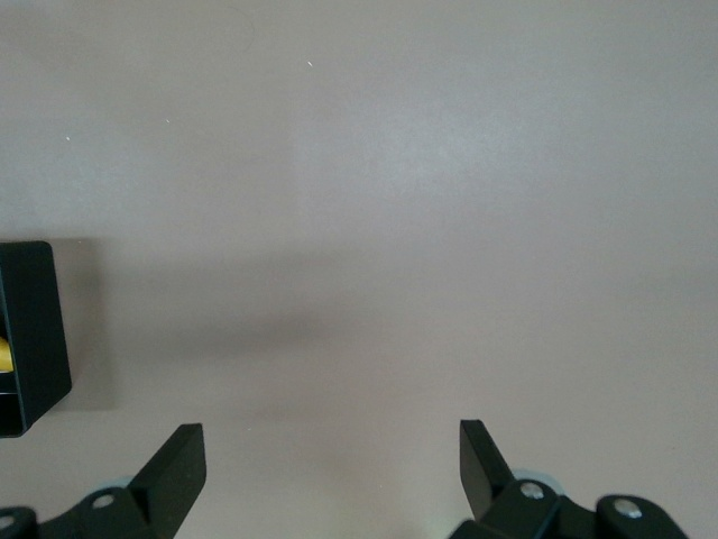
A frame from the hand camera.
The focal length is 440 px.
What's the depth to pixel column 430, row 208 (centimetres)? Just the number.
58.6
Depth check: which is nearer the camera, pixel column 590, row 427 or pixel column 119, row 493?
pixel column 119, row 493
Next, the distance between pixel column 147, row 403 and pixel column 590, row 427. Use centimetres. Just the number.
65.7
